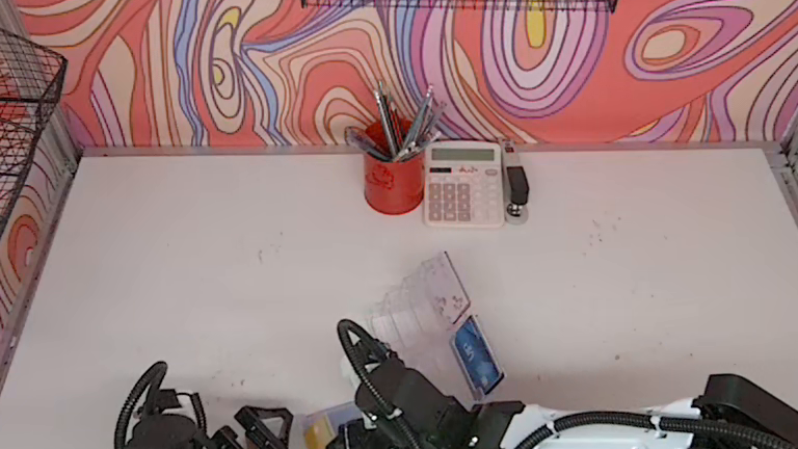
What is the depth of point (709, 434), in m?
0.523
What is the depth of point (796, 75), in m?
1.189
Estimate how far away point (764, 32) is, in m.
1.136
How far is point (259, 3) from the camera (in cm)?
108.0
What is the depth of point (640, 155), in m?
1.253
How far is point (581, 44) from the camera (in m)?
1.147
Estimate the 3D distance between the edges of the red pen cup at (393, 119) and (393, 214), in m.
0.144
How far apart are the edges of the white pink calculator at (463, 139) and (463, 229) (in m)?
0.166
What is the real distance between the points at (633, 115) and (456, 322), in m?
0.529
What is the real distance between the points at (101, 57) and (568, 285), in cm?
76.4
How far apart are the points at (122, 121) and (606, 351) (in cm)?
83.3
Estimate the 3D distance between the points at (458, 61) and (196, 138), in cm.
45.4
